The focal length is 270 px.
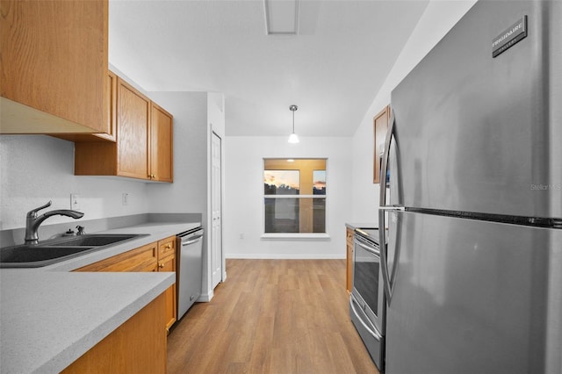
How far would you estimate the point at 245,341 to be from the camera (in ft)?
7.49

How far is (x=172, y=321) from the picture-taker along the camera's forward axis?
94.2 inches

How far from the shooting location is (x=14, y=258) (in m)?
1.56

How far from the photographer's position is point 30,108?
0.74 m

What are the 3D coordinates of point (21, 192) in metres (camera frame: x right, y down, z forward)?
(-1.67, 0.04, 1.73)

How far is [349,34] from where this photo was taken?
8.48 ft

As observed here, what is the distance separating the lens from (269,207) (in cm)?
553

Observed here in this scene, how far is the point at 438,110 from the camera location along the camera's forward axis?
3.01 ft

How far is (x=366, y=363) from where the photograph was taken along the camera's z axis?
1.98 metres

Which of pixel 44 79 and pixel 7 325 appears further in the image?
pixel 44 79

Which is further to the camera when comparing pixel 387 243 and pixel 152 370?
pixel 387 243

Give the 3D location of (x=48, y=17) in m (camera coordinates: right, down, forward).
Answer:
(-0.66, -0.48, 0.76)

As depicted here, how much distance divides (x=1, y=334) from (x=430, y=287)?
1.14 metres

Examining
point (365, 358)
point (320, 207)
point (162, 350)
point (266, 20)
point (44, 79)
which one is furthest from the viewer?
point (320, 207)

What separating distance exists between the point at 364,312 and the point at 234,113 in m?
3.43

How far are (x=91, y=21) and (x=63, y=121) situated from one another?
1.12 ft

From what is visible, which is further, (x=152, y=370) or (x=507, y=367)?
(x=152, y=370)

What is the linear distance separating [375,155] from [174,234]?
2.40 metres

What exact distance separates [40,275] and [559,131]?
151 centimetres

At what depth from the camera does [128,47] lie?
271 cm

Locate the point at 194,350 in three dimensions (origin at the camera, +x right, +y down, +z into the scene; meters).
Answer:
(-0.69, 1.31, 2.15)

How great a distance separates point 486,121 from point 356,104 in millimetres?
3519

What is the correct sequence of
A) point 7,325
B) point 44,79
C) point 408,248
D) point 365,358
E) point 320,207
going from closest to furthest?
point 7,325 → point 44,79 → point 408,248 → point 365,358 → point 320,207
